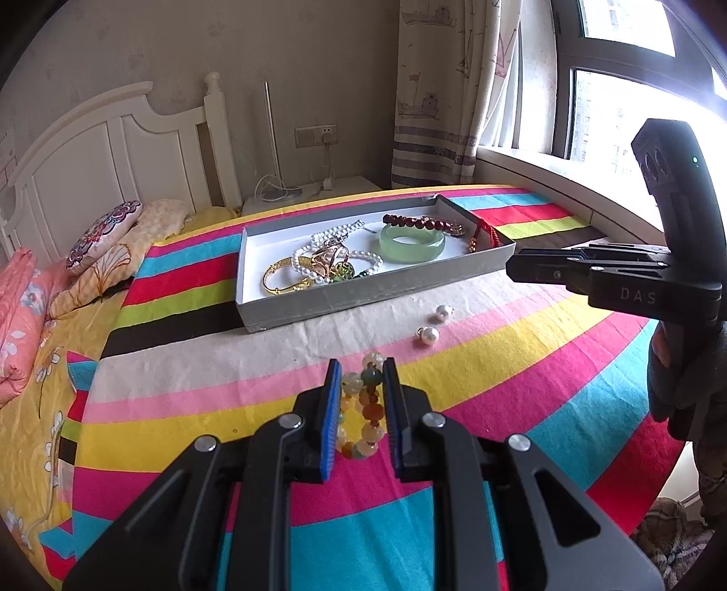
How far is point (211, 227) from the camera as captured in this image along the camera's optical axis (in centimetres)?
43.7

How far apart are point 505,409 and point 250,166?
117.4 cm

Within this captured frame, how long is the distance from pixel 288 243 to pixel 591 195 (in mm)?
583

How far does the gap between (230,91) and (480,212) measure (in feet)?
3.380

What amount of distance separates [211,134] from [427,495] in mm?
1176

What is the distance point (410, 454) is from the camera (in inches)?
2.58

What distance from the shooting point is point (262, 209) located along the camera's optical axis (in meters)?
0.906

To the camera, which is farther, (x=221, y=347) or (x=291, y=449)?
(x=221, y=347)

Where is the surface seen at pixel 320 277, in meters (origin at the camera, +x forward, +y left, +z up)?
(0.268, 0.040, 0.020)

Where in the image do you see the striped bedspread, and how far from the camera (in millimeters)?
(500, 386), 180 millimeters

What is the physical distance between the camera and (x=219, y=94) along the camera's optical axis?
0.731 m

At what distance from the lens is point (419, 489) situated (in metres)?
0.131

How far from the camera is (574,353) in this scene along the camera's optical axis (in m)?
0.193

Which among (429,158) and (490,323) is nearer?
(490,323)

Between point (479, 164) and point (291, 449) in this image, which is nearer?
point (291, 449)

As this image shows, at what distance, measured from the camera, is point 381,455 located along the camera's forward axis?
0.150 m

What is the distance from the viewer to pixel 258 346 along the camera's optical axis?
22.2 centimetres

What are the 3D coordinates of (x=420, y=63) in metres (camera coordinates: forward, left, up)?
(0.675, -0.194, 0.784)
